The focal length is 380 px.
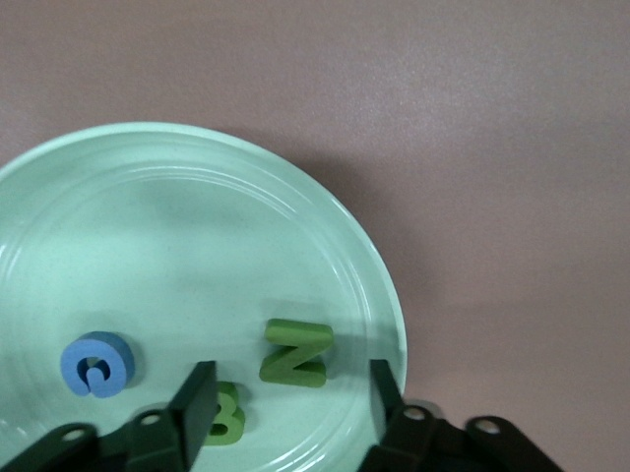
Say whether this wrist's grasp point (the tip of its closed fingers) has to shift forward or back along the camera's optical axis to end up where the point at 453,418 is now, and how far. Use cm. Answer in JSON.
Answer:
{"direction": "forward", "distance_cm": 2.8}

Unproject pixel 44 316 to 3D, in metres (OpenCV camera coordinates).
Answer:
(-0.126, 0.036, 0.175)

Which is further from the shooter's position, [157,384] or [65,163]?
[157,384]

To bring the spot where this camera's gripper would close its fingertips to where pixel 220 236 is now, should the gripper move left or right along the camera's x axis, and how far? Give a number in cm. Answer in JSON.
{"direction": "left", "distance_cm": 3.2}

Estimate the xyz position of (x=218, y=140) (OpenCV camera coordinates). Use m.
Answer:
(-0.036, -0.035, 0.137)

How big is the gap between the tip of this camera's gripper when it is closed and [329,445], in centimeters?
4.7

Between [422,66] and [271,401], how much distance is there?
16.7 centimetres

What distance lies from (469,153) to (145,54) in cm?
14.1

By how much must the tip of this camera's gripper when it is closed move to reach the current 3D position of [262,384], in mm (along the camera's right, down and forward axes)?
(-16, 12, 20)

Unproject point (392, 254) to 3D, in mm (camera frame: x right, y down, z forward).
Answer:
(34, 8, 173)

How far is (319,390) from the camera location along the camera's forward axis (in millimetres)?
183

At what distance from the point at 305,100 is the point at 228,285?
88mm

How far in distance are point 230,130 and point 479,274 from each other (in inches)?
5.07

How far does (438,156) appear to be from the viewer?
16.3cm

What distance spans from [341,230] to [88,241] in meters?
0.112

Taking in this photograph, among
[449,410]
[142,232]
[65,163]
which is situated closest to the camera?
[65,163]

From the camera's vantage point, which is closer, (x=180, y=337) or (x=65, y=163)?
(x=65, y=163)

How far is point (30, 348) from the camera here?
17.6 centimetres

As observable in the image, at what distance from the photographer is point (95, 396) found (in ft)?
0.584

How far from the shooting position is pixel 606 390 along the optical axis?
18.9 centimetres

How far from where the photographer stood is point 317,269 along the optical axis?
0.170 m

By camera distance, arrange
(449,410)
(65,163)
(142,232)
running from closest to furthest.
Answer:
(65,163) → (142,232) → (449,410)

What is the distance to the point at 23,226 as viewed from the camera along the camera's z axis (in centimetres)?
15.9

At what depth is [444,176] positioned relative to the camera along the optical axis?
0.165 m

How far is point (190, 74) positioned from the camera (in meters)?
0.156

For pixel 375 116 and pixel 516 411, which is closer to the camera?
pixel 375 116

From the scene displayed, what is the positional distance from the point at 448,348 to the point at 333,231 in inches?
3.32
